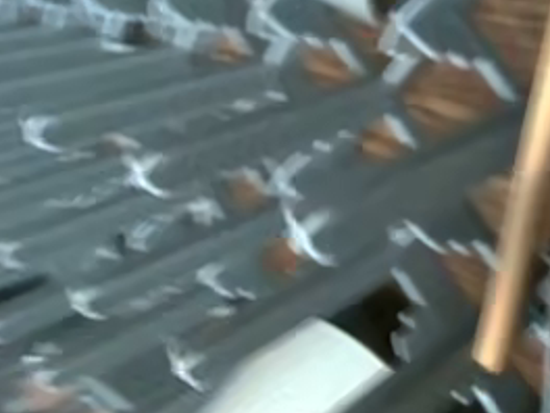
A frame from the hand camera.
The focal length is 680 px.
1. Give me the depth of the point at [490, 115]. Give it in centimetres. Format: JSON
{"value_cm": 18}
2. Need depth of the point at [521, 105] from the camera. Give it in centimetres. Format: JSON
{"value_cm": 18}
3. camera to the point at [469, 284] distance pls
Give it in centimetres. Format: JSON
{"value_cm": 21}
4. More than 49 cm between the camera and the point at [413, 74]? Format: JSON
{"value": false}
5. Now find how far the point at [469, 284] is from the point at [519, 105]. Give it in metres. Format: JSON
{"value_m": 0.06}
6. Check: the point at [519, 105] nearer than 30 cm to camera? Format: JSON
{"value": true}
